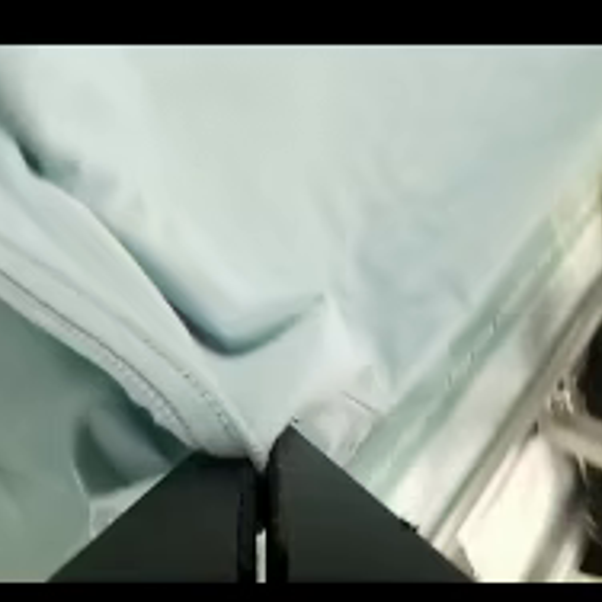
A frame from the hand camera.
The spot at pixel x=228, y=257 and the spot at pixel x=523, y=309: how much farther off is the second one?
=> 23.9 cm.
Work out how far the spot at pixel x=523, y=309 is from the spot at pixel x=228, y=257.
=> 30.9 cm.
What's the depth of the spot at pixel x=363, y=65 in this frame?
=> 39.6 cm.
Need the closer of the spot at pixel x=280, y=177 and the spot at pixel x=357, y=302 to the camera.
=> The spot at pixel x=280, y=177.
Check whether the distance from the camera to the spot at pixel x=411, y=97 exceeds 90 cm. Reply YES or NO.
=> NO.
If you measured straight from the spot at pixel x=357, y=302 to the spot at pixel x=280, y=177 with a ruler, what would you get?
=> 8.9 cm.
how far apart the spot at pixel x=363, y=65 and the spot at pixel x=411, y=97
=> 4.8 cm.
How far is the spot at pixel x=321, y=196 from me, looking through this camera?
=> 38.1 cm.
